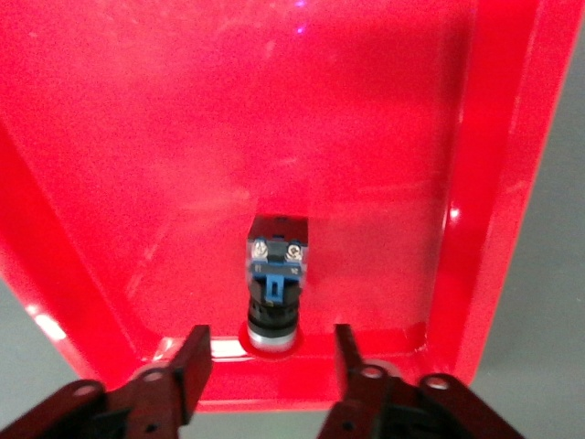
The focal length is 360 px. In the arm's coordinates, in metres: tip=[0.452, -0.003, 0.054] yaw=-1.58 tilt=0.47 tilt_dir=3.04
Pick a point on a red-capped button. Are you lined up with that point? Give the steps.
Red-capped button: pixel (274, 288)
Where the gripper would land: (276, 329)
Error right in the picture ≈ 0.001 m
Error up in the picture ≈ 0.025 m
Picture right, in the arm's axes = (cos(yaw), sin(yaw)) = (cos(-1.58), sin(-1.58)) = (-0.009, -1.000)
Picture up, in the arm's axes = (-sin(yaw), cos(yaw)) = (1.000, -0.009)
Move = error right × picture right + error up × picture up = 0.001 × (-0.009, -1.000) + 0.025 × (1.000, -0.009) = (0.025, -0.001) m
Target = tip + move = (0.452, -0.003) + (0.025, -0.001) = (0.477, -0.004) m
Distance to move = √(0.025² + (-0.001)²) = 0.025 m
Lined up (within 0.02 m)? 0.025 ≥ 0.02, so no
